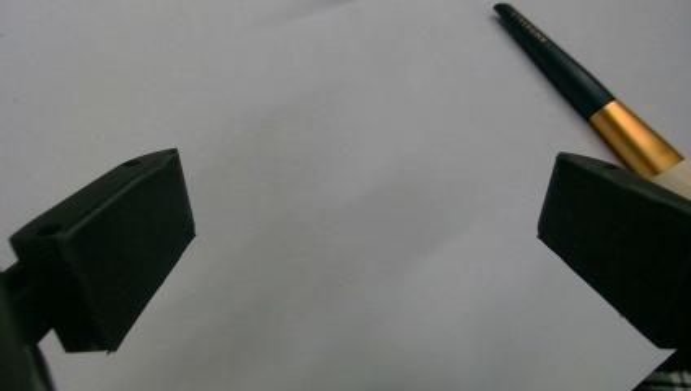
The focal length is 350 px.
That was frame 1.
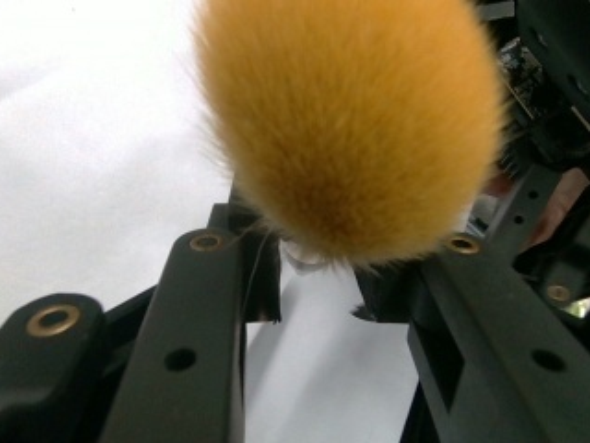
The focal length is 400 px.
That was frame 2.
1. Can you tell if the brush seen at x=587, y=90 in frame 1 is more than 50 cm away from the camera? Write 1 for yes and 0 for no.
0
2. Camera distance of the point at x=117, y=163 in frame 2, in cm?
Estimated at 20.8 cm.
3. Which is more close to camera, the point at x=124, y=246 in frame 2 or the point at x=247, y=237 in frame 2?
The point at x=247, y=237 in frame 2 is nearer.
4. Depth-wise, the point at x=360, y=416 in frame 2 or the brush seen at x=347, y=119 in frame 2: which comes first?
That would be the brush seen at x=347, y=119 in frame 2.
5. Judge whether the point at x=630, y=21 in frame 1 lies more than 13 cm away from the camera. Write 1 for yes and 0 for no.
1
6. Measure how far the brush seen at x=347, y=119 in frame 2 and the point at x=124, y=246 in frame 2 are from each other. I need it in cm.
Best guess: 16.0 cm.
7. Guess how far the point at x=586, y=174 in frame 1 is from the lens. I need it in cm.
About 7.4 cm from the camera.
